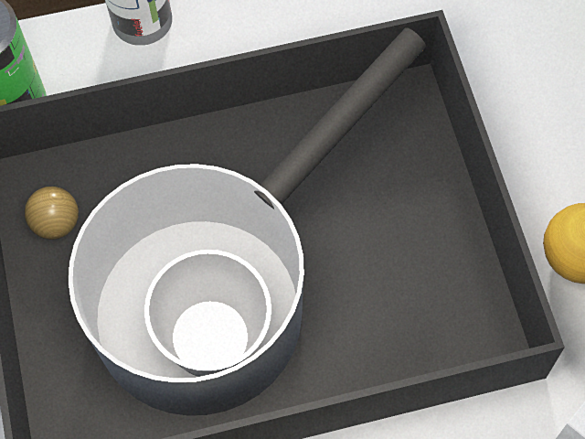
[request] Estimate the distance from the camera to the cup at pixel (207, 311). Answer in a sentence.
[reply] The estimated depth of the cup at pixel (207, 311) from the camera is 91.6 cm.
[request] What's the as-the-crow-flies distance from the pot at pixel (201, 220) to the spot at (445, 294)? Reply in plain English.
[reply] Straight-line distance, the pot at pixel (201, 220) to the spot at (445, 294): 20.7 cm.
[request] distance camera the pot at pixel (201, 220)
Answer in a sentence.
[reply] The estimated depth of the pot at pixel (201, 220) from the camera is 96.4 cm.
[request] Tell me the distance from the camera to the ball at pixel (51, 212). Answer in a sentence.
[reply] The distance between the lens and the ball at pixel (51, 212) is 93.0 cm.
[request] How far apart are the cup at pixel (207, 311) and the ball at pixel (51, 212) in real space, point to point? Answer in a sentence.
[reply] The estimated distance from the ball at pixel (51, 212) to the cup at pixel (207, 311) is 14.7 cm.
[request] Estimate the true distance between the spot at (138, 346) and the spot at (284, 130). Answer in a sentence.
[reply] The vector from the spot at (138, 346) to the spot at (284, 130) has a length of 22.5 cm.
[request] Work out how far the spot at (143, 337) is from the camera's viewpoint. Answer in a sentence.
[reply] The camera is separated from the spot at (143, 337) by 92.4 cm.
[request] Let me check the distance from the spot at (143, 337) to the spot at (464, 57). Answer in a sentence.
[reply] The actual distance between the spot at (143, 337) and the spot at (464, 57) is close to 37.3 cm.
